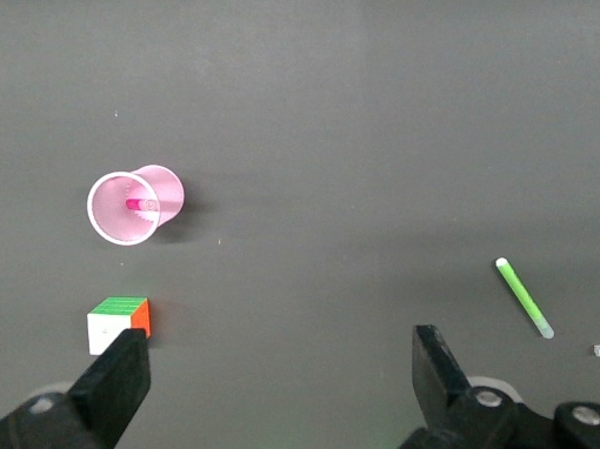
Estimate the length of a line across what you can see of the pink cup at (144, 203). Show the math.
True size ≈ 12.2 cm
Opposite edges: (88, 215), (184, 196)
Size in pixels = √((184 - 88)² + (215 - 196)²) = 98 px
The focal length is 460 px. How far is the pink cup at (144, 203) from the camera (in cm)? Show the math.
Depth = focal length · true size / size in pixels = 460 · 12.2 / 98 = 57.3 cm
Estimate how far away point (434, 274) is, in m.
0.629
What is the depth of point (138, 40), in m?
0.606
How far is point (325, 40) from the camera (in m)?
0.589
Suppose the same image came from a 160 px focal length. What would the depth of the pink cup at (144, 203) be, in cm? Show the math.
Depth = focal length · true size / size in pixels = 160 · 12.2 / 98 = 19.9 cm
